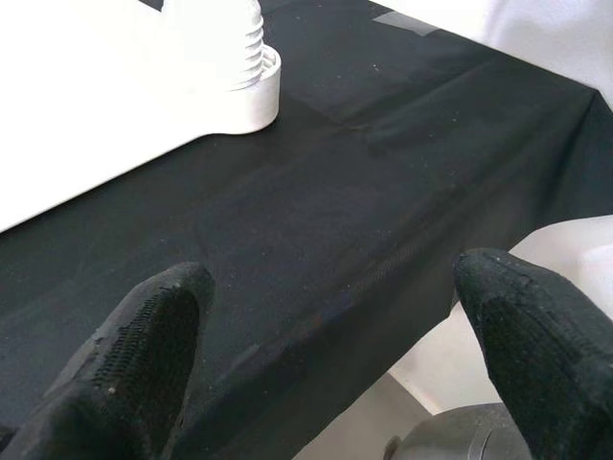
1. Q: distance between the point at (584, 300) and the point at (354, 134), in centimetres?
Measured in 3D, the distance from the point at (584, 300) to the point at (354, 134) is 27.6 centimetres.
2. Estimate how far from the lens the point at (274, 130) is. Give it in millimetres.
The z-distance from the camera to the point at (274, 130) is 327 millimetres.
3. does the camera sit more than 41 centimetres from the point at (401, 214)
nope
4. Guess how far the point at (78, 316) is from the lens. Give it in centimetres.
The depth of the point at (78, 316) is 21.0 centimetres.
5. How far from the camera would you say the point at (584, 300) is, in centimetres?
From the lens, the point at (584, 300) is about 7.0 centimetres away.
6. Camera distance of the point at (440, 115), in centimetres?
The distance from the camera to the point at (440, 115) is 35.6 centimetres.
